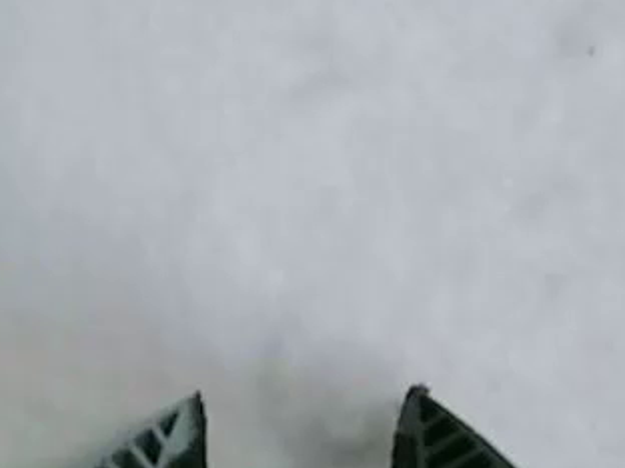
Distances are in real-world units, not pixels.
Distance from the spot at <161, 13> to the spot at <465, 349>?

Around 6.3 centimetres

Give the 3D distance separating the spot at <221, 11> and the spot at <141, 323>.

Around 4.5 centimetres

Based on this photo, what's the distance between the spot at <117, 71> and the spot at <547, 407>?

Around 7.6 centimetres

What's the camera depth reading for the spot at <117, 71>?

Around 12.7 centimetres

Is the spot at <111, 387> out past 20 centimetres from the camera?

No

